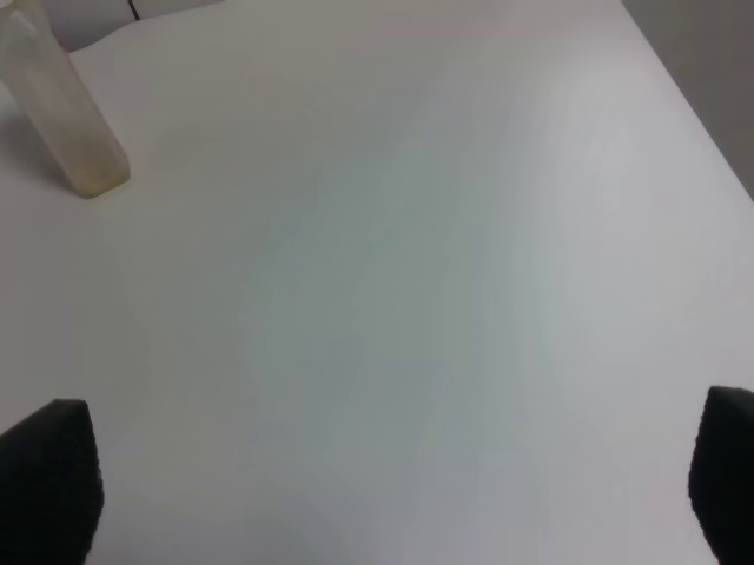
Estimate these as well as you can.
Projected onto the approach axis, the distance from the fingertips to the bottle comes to 40.0 centimeters.
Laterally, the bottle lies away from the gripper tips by 20.2 centimeters to the left.
